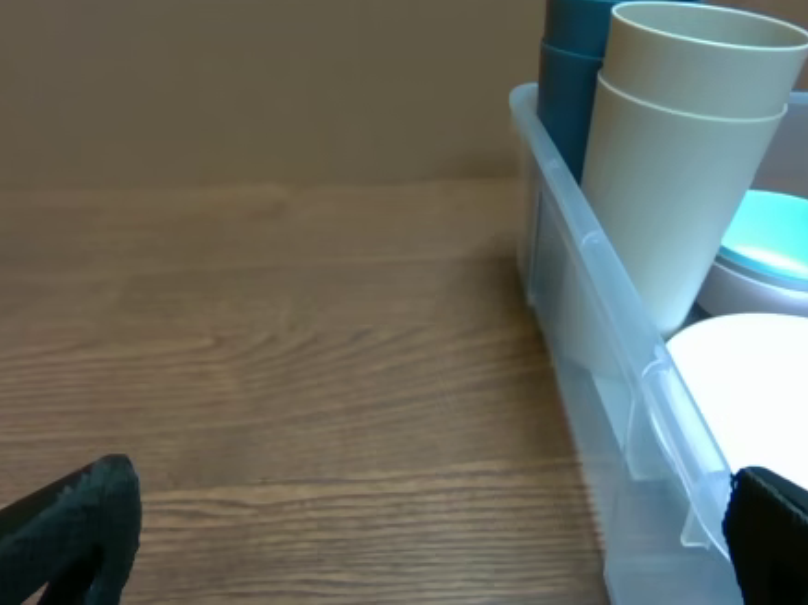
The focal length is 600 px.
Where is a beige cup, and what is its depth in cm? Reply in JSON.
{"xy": [707, 59], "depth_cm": 24.9}
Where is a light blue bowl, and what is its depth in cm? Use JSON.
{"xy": [801, 244], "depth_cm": 42.3}
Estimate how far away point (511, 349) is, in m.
0.39
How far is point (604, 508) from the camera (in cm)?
27.9
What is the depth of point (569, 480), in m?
0.30
